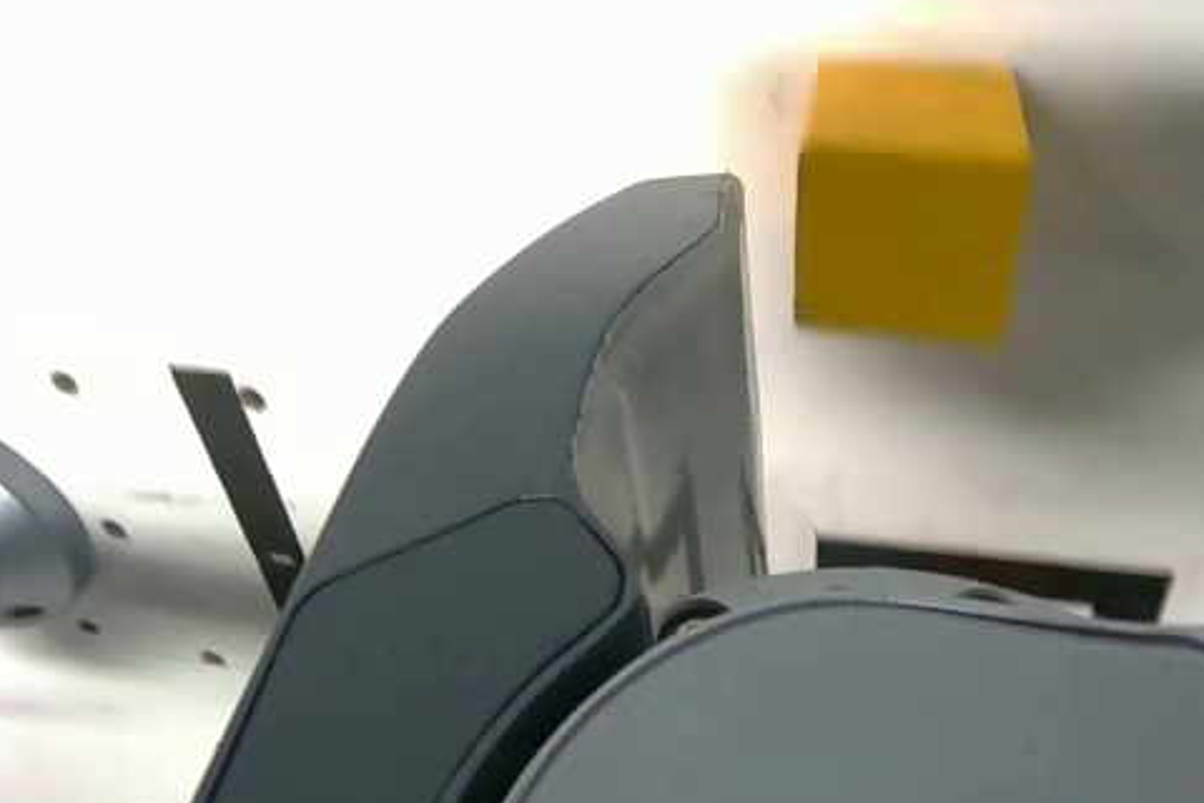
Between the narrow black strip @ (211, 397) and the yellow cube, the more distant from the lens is the narrow black strip.
